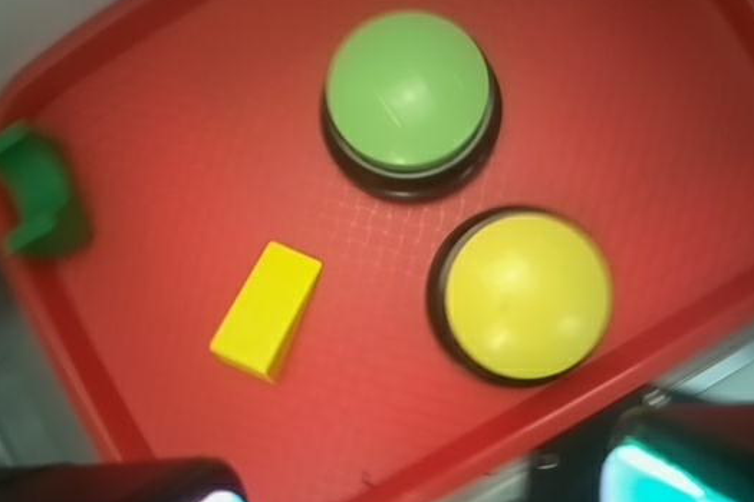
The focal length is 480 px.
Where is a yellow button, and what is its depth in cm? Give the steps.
Location: (527, 293)
Endpoints: (428, 296), (612, 296)
Apparent size = 612 − 428 = 184 px
True size ≈ 7.8 cm
Depth = focal length × true size / apparent size = 480 × 7.8 / 184 = 20.3 cm
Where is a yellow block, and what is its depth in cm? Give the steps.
Location: (269, 311)
Endpoints: (238, 366), (296, 251)
Apparent size = √((296 − 238)² + (366 − 251)²) = 129 px
True size ≈ 6.0 cm
Depth = focal length × true size / apparent size = 480 × 6.0 / 129 = 22.3 cm
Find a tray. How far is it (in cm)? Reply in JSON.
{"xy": [685, 154], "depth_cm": 23.2}
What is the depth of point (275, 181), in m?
0.238
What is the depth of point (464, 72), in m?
0.191
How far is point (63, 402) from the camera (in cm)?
24.6
